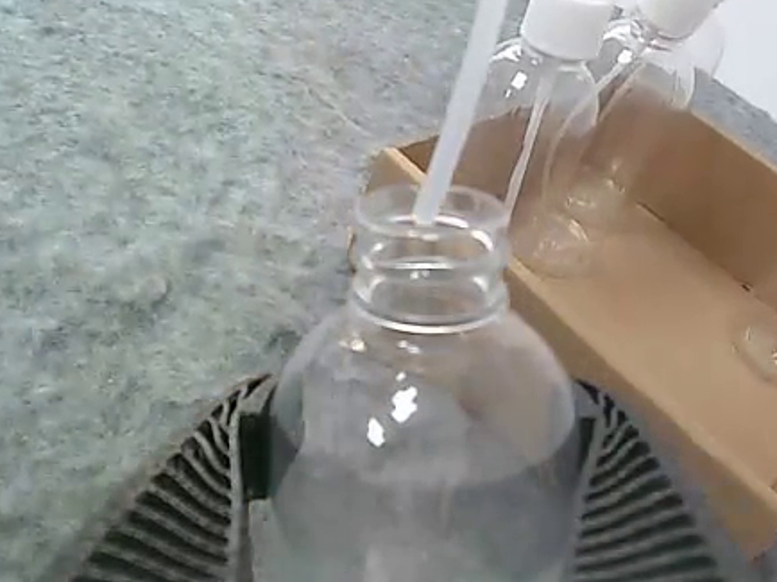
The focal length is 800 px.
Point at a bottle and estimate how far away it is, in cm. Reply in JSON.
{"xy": [426, 443], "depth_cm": 10.5}
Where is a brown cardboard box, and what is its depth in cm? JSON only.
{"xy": [641, 326], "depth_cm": 31.2}
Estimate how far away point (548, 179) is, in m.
0.282
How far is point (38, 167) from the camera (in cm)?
28.4
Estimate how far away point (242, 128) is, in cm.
33.1
